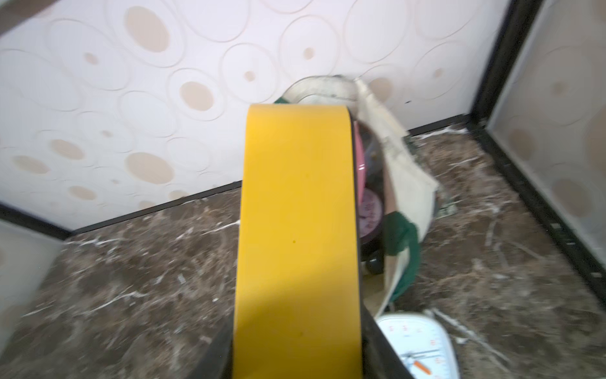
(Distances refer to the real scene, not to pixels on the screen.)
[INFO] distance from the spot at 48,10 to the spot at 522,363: 29 inches.
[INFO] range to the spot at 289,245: 3 inches.
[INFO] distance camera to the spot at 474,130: 18 inches.
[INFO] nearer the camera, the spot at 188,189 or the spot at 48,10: The spot at 48,10.
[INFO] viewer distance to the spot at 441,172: 16 inches.
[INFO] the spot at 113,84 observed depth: 15 inches.
